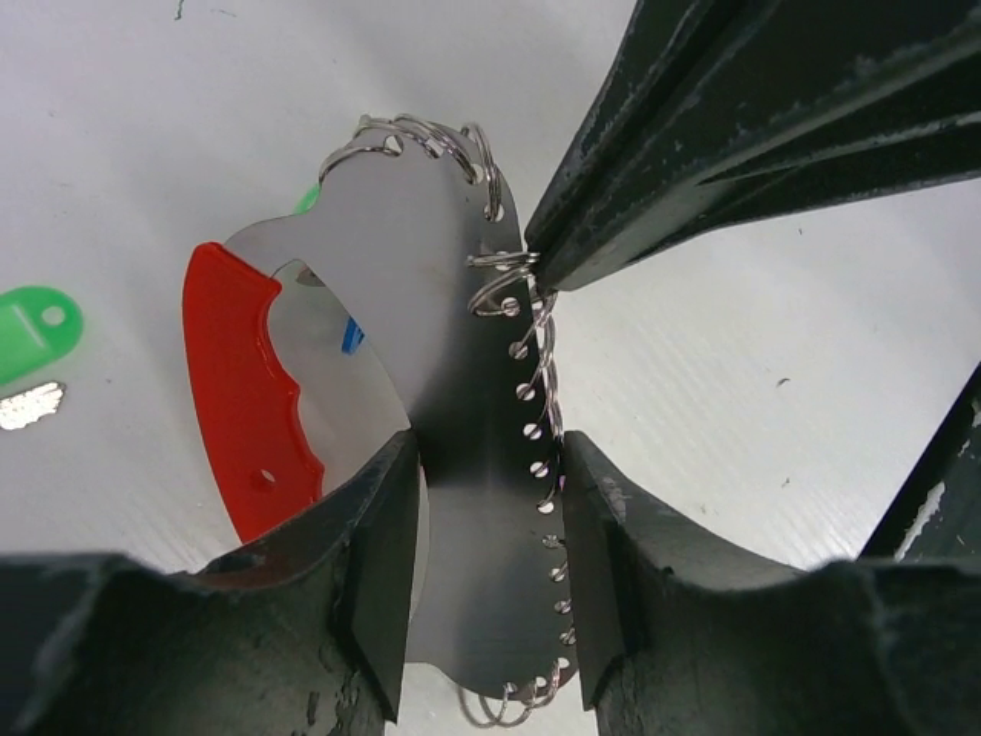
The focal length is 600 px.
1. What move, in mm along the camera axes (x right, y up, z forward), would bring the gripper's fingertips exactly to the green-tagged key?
(-121, 32, 9)
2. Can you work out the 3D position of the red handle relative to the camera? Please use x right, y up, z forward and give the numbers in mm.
(-59, -26, 151)
